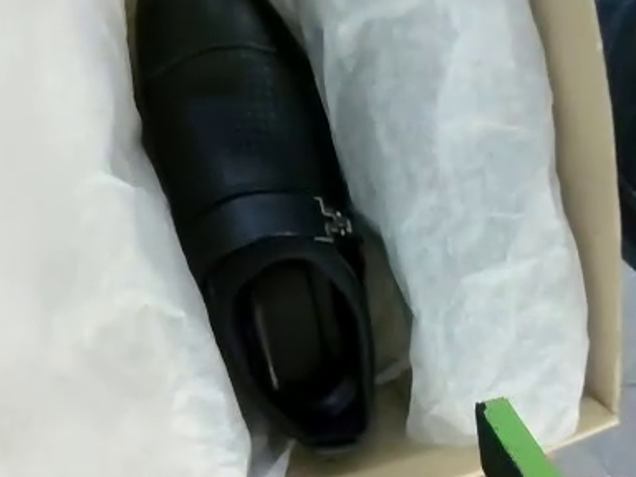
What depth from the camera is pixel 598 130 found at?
0.26 meters

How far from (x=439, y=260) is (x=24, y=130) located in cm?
18.9

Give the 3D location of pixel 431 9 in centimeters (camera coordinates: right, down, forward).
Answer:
(4.7, -9.3, 22.8)

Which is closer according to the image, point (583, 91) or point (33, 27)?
point (33, 27)

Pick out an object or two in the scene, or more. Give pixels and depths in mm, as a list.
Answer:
- box (587, 101): 265 mm

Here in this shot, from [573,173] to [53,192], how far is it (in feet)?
0.81

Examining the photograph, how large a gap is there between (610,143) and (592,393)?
0.431ft

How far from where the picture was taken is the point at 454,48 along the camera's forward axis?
0.768 feet

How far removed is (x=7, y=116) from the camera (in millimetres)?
234

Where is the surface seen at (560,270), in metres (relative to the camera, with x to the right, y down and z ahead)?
(0.118, 0.014, 0.275)

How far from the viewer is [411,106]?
0.780 feet

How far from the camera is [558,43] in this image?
26.5 centimetres

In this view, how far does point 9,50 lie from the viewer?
0.22 m

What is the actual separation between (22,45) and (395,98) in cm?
15.5

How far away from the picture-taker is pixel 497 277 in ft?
0.87

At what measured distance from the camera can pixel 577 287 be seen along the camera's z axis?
27.9cm
